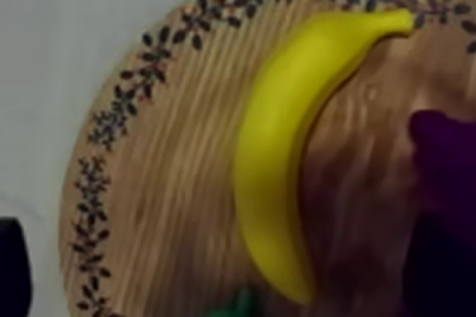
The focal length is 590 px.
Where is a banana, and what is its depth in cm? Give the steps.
Location: (315, 59)
Edges: (255, 264), (348, 12)
Apparent size = √((348 − 255)² + (264 − 12)²) = 269 px
Physical size ≈ 13.4 cm
Distance = focal length × physical size / apparent size = 590 × 13.4 / 269 = 29.4 cm
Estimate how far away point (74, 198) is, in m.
0.34
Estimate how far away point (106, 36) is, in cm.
34.9
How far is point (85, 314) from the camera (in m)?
0.34
